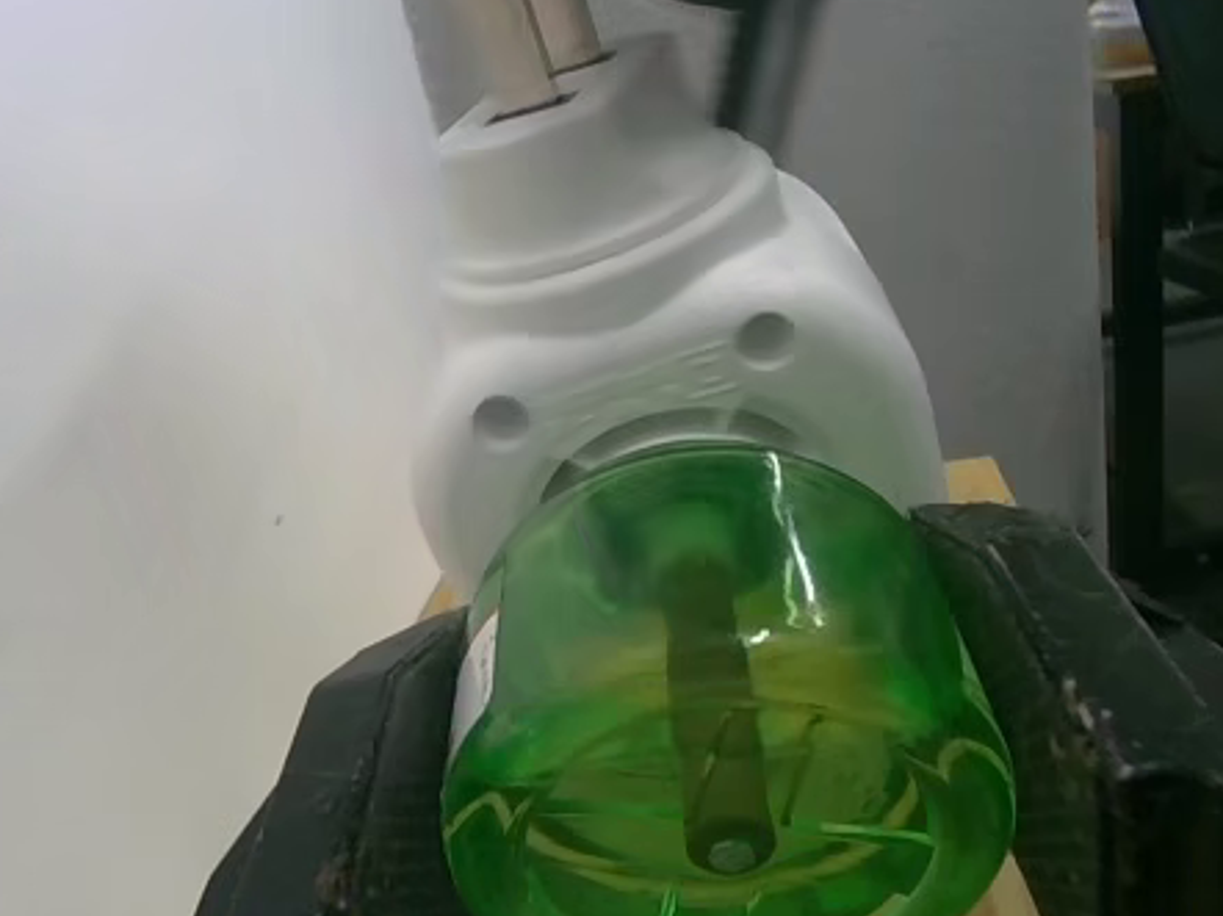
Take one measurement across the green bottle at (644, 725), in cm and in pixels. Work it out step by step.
Physical size ≈ 3.9 cm
Endpoints: (455, 725), (994, 725)
Size in pixels = 994 - 455 = 539 px
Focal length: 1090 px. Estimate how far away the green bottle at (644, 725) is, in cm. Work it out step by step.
Depth = focal length · physical size / size in pixels = 1090 · 3.9 / 539 = 7.9 cm
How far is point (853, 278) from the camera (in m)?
0.11
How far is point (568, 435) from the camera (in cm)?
10.9
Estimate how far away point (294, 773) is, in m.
0.07
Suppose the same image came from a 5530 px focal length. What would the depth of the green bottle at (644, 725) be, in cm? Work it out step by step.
Depth = focal length · physical size / size in pixels = 5530 · 3.9 / 539 = 40.0 cm
